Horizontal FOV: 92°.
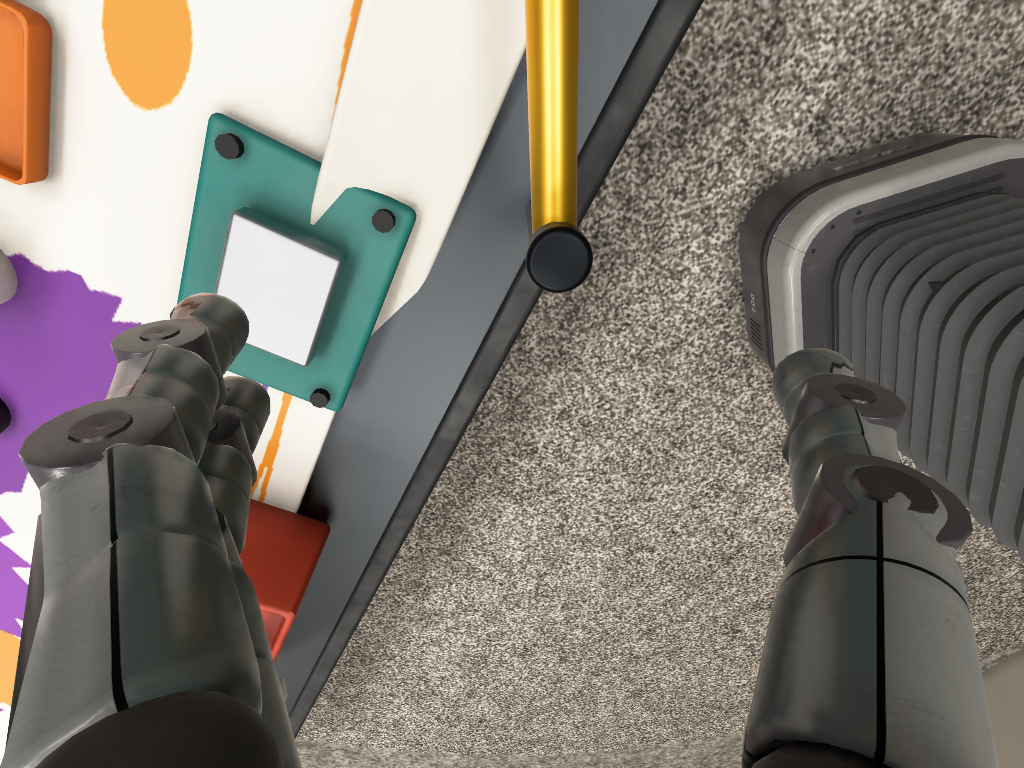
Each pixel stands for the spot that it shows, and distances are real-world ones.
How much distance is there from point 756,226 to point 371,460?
0.93 m

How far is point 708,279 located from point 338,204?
1031mm

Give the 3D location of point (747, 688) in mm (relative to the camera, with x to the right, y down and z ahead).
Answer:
(991, 1282, 2083)

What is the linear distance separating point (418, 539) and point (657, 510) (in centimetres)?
77.9

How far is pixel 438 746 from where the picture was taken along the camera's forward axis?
7.594 feet

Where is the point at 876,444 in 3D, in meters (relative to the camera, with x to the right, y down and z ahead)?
(0.068, 0.011, 0.092)

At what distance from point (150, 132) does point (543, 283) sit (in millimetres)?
308

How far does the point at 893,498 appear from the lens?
74 mm

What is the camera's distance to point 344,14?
1.034 ft

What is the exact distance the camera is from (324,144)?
35.2cm

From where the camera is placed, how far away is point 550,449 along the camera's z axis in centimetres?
144.5

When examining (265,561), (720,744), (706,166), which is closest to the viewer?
(265,561)

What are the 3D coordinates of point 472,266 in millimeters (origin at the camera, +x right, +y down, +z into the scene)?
(-33, -97, 410)

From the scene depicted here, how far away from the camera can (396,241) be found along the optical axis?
373 millimetres

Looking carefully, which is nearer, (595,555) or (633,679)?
(595,555)

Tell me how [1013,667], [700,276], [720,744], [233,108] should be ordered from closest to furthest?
1. [233,108]
2. [700,276]
3. [1013,667]
4. [720,744]

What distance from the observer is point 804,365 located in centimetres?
11.9

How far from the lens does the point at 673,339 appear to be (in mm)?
1270

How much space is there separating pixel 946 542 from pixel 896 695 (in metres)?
0.03

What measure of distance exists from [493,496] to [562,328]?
1.952 ft

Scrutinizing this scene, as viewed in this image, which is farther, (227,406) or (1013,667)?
(1013,667)

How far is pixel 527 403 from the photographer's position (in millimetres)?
1365

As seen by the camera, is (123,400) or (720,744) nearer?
(123,400)
